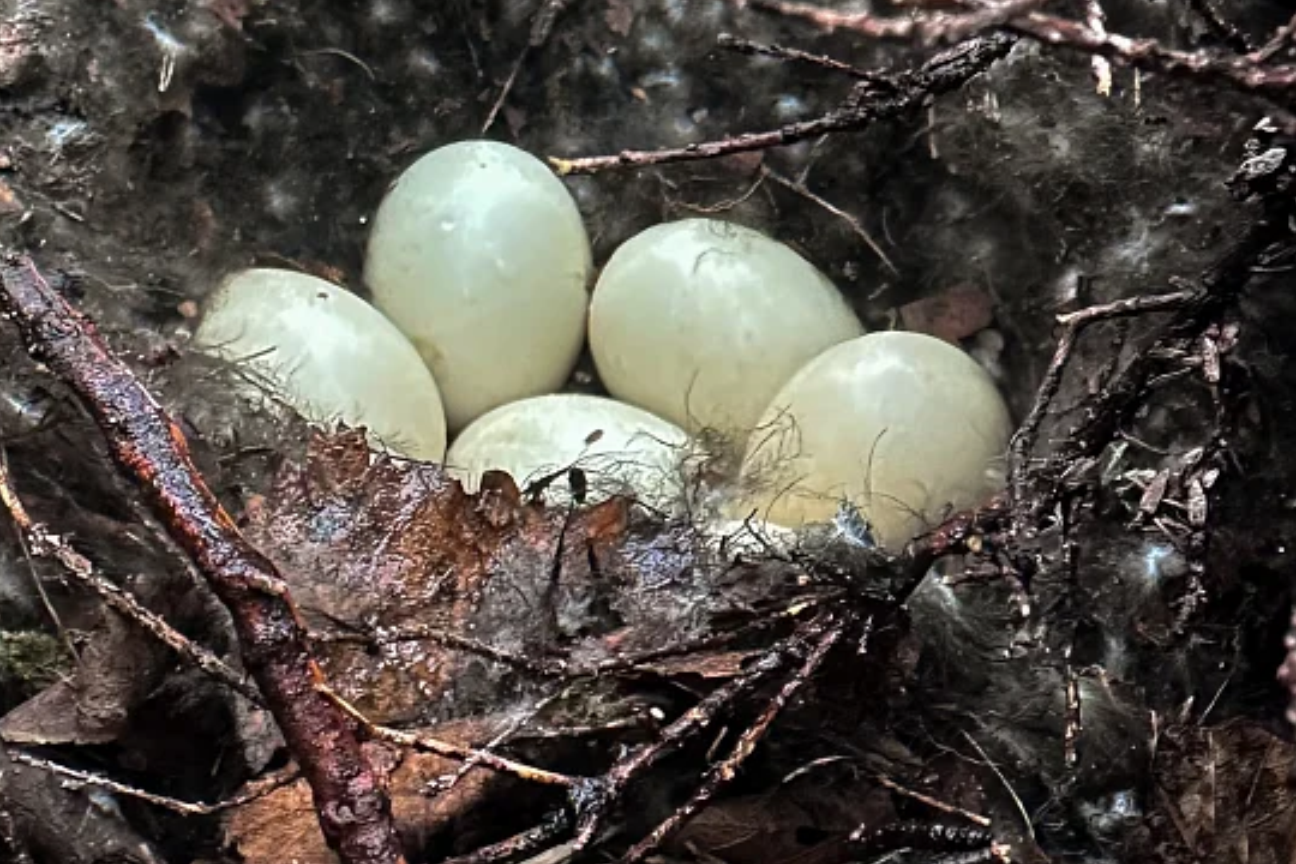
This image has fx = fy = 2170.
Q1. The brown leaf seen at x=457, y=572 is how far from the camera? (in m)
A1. about 0.413 m

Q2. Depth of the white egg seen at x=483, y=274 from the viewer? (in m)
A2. about 0.509 m

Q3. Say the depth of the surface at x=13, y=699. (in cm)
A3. about 41.6 cm

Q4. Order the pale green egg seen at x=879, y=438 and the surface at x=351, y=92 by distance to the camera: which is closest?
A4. the pale green egg seen at x=879, y=438

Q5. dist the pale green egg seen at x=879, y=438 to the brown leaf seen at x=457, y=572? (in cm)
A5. about 10.3 cm

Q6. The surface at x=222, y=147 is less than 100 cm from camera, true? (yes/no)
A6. yes

